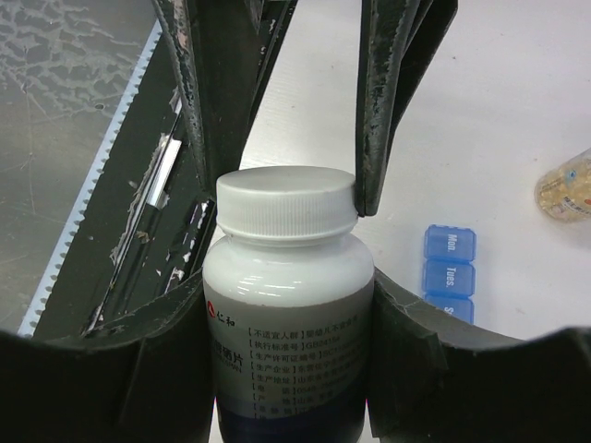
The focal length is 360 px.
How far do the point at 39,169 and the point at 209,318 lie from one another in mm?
355

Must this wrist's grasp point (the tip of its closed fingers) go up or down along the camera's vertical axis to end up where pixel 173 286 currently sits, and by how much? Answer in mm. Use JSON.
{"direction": "down", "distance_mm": 41}

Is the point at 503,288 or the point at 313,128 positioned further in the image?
the point at 313,128

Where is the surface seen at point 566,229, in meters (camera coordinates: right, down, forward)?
(0.240, 0.006, 0.316)

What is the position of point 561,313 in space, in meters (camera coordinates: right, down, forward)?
(0.224, 0.076, 0.300)

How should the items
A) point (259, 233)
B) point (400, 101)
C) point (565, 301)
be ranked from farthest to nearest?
point (565, 301) → point (400, 101) → point (259, 233)

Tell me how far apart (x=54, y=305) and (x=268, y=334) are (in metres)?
0.321

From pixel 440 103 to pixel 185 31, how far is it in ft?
1.061

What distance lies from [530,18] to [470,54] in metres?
0.076

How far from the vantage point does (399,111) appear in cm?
10.9

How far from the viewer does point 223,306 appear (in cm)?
8.9

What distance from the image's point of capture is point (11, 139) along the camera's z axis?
36.5 centimetres

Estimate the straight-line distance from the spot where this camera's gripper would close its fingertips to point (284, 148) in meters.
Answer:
0.219

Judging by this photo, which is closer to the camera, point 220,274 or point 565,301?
point 220,274

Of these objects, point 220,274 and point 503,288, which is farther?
point 503,288

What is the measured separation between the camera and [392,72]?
0.262 ft

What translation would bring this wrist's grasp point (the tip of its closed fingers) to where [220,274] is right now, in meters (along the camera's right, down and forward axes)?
(-0.017, -0.004, -0.060)

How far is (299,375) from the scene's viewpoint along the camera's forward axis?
8.8cm

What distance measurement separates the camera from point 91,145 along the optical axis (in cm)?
35.8

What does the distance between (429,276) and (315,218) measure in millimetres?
239

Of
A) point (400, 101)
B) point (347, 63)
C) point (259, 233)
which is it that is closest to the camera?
point (259, 233)

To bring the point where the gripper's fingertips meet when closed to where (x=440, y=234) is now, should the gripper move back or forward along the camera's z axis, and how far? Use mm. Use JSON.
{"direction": "forward", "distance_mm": 149}

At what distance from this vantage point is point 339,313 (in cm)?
8.7

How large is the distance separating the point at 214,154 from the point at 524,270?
0.312 m

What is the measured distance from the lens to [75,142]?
36.0cm

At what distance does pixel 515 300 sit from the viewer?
0.304 m

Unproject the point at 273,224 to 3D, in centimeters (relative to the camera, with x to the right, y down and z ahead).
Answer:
(-0.5, 0.0, 8.2)
